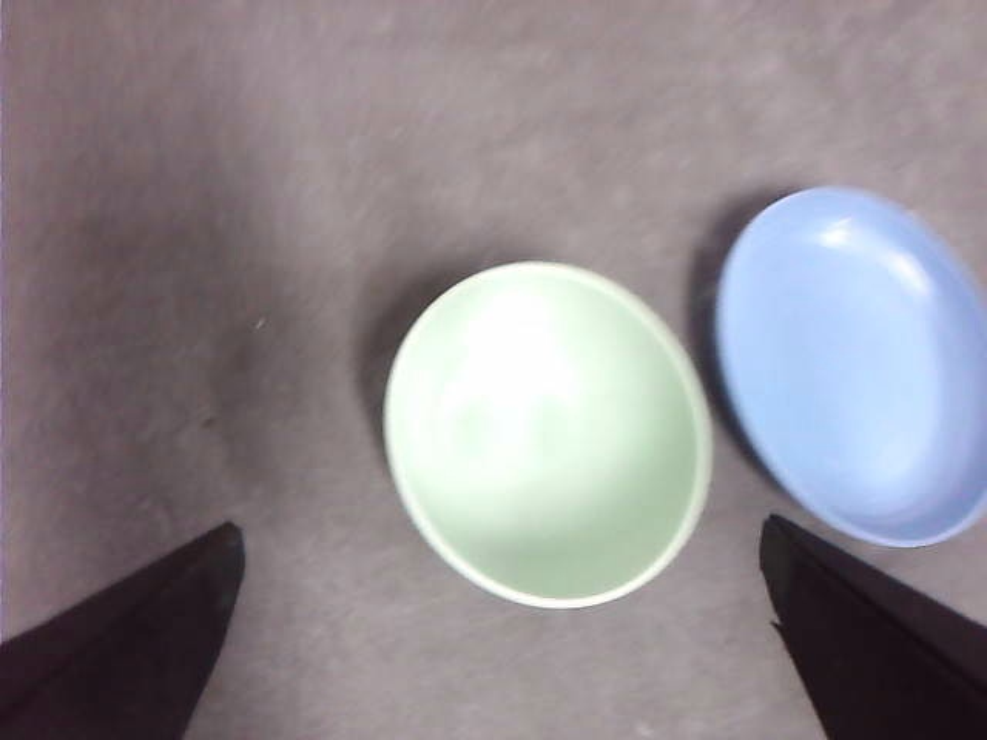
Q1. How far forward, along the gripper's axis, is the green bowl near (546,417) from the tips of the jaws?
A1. 19.9 cm

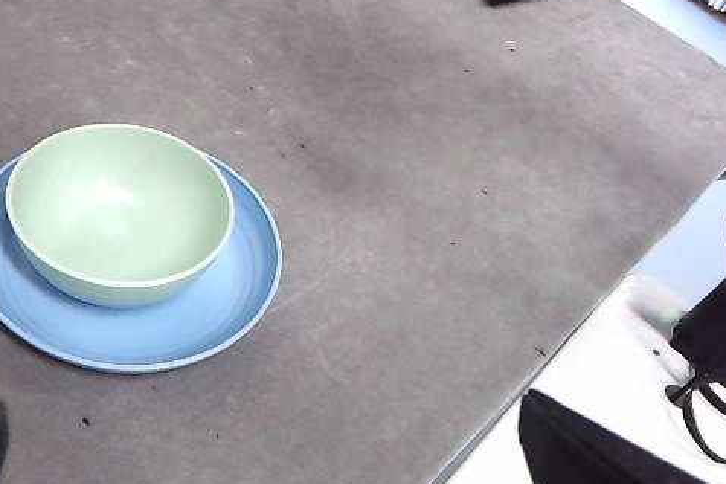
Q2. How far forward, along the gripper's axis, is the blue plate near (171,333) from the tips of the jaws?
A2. 28.3 cm

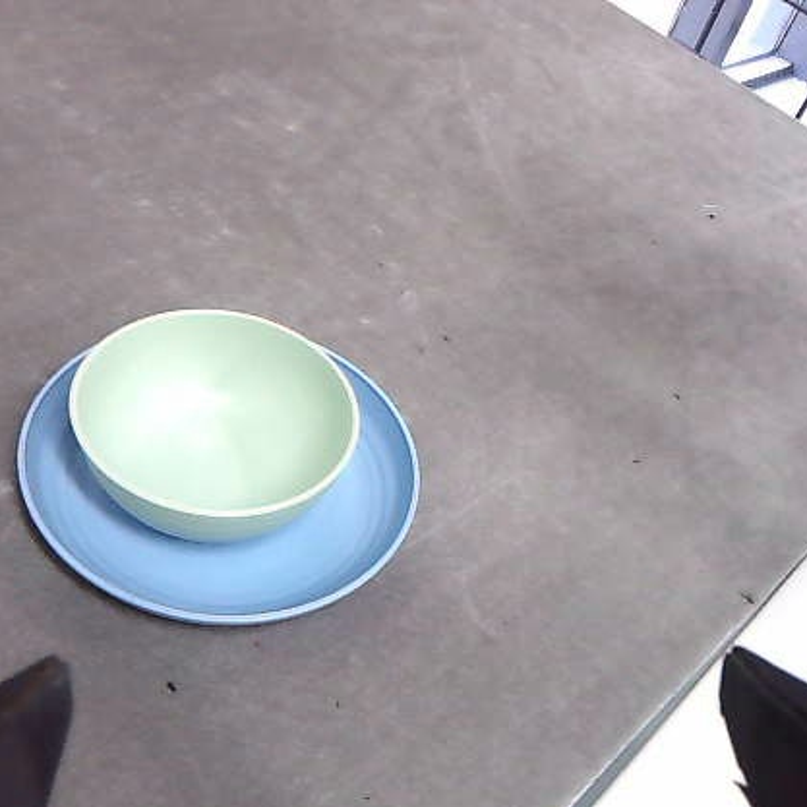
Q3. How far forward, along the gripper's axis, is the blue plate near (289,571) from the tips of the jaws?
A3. 28.6 cm

